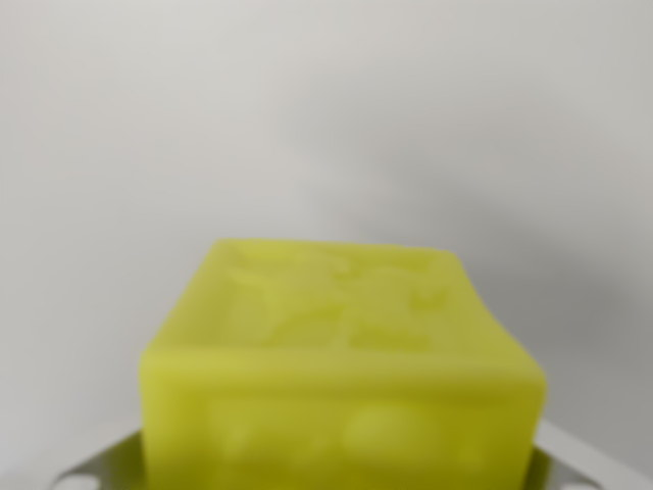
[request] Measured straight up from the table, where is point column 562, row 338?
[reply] 0.0 cm
